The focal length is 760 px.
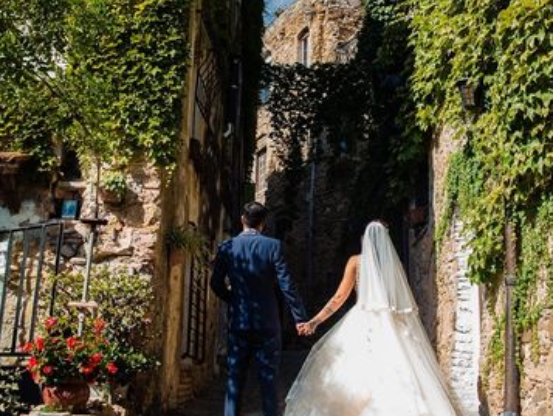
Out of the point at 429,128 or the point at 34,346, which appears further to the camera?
the point at 429,128

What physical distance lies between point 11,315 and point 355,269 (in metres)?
3.66

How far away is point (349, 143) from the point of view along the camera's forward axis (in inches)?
666

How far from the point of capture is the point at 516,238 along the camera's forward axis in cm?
635

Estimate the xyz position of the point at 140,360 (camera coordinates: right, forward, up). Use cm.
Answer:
(-119, 688, -133)

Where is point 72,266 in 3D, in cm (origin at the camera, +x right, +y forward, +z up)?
(-212, 814, -60)

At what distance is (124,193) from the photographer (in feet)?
26.6

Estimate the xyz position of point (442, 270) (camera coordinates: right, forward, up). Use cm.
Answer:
(204, 934, -77)

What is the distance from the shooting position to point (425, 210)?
1098 cm

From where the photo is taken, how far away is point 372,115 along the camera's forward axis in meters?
15.1

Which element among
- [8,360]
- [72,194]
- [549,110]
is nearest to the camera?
[549,110]

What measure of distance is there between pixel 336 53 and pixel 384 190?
9355 millimetres

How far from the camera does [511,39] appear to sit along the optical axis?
6.24 m

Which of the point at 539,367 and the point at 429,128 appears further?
the point at 429,128

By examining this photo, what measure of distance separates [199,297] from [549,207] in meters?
6.07

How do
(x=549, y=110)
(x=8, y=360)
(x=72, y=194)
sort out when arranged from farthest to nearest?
(x=72, y=194) → (x=8, y=360) → (x=549, y=110)

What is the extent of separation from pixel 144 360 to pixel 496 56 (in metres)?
4.11

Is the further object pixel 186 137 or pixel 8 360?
pixel 186 137

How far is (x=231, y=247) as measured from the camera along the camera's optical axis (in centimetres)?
690

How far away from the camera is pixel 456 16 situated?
7766 millimetres

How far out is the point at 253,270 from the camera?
6781 mm

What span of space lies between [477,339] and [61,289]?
4.44m

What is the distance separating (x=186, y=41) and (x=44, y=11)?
7.78 ft
